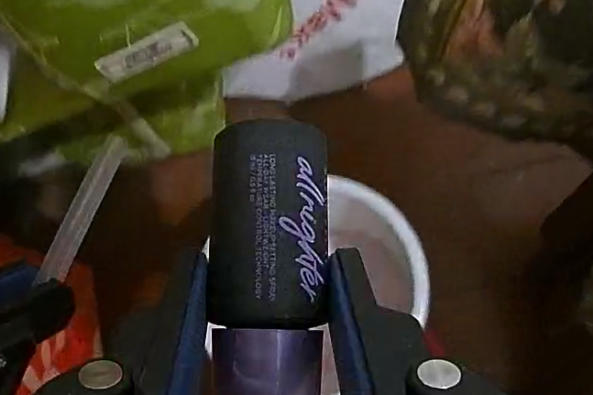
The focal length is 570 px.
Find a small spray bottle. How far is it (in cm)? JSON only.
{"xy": [268, 224], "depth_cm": 11.2}
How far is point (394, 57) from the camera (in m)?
0.65
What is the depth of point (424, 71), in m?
0.34
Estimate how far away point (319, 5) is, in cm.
56.4
